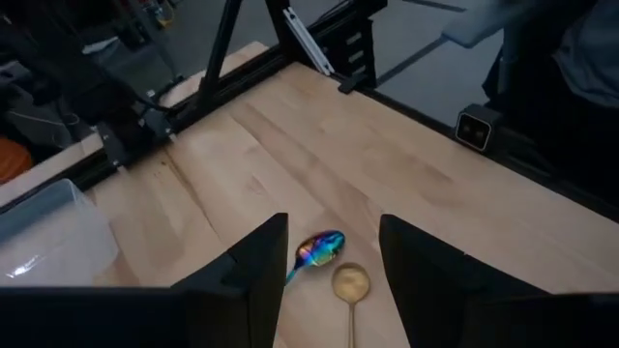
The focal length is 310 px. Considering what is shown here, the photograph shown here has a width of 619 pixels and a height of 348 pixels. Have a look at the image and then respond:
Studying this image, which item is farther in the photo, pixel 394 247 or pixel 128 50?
pixel 128 50

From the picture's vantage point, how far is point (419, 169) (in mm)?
424

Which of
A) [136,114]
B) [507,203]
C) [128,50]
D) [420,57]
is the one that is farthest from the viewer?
[128,50]

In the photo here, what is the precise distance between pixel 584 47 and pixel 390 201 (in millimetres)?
646

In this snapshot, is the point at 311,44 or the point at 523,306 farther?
the point at 311,44

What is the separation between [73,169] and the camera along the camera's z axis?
0.587 m

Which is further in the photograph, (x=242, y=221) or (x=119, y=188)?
(x=119, y=188)

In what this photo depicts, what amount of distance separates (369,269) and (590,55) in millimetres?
718

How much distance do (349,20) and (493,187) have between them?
0.513 metres

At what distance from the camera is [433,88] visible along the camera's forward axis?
1.719 metres

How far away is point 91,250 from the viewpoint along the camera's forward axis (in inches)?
18.25

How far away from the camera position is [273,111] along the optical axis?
592 mm

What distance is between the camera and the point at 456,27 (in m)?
0.796

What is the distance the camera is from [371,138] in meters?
0.484

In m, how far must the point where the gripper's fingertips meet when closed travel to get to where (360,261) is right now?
0.265

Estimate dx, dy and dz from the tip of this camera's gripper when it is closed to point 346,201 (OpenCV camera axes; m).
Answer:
(0.037, 0.014, 0.308)

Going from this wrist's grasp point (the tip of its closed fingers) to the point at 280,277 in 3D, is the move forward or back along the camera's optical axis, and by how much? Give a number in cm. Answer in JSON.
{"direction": "back", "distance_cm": 2.0}

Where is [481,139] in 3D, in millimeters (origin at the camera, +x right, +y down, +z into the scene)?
(218, -48, 400)

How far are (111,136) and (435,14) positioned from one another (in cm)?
242.9

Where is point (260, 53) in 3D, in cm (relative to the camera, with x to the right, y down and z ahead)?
(-12.1, -29.4, 74.5)

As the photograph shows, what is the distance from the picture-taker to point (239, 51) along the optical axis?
2.544 feet

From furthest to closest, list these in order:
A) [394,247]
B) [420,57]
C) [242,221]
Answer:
[420,57] > [242,221] > [394,247]

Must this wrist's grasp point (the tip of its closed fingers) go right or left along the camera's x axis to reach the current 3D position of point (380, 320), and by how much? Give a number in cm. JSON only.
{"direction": "right", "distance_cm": 5.9}

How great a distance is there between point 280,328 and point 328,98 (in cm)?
39.9

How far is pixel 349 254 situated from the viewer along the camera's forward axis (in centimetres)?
36.7

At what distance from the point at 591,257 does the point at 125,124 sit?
27.03 inches

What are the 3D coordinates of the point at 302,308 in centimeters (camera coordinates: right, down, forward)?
(-1.0, 14.3, 34.0)
